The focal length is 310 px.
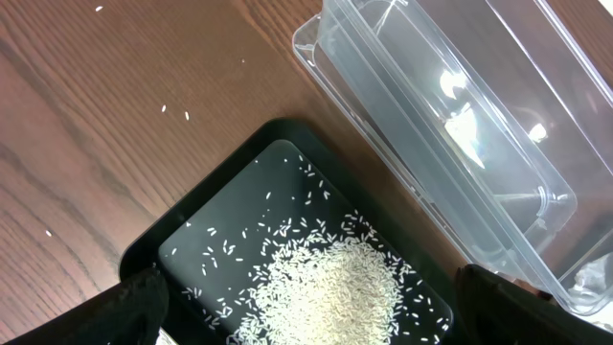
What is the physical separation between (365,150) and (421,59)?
12.0cm

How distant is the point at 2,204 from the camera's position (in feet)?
0.854

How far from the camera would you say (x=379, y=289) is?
0.292 m

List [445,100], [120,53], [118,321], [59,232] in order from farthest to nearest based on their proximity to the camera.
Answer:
[445,100] > [120,53] > [59,232] > [118,321]

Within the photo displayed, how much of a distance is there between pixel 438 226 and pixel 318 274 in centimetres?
12.9

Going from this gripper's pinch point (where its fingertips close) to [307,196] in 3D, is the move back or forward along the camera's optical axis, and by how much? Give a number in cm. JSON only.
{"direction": "forward", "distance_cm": 19.7}

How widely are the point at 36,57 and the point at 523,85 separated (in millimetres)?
493

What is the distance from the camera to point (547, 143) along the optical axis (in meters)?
0.343

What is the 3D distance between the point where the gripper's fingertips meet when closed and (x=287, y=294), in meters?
0.200

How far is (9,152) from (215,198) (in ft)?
0.590

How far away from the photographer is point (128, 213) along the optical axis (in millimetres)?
272

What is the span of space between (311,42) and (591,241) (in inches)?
14.37

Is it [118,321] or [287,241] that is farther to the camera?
[287,241]

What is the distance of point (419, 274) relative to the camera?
11.77 inches

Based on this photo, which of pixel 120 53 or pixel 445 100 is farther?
pixel 445 100

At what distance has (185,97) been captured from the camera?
29.1 centimetres

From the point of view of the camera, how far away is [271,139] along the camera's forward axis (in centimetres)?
29.2

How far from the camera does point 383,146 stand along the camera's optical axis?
30.8 centimetres

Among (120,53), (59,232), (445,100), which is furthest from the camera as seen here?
(445,100)

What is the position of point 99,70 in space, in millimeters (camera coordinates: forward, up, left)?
(283, 95, 193)

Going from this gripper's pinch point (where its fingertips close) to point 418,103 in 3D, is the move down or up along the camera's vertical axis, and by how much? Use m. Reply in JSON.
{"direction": "up", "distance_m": 0.081}

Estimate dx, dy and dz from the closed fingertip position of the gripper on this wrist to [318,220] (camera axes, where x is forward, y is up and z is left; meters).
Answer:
(0.196, -0.011, -0.010)

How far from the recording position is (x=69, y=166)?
0.270 meters

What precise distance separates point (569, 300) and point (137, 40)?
1.347 ft

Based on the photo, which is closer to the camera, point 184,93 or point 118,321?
point 118,321

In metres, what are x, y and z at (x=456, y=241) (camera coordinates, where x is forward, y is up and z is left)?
(0.309, -0.067, -0.147)

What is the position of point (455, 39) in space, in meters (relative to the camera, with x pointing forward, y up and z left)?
(0.340, 0.147, -0.161)
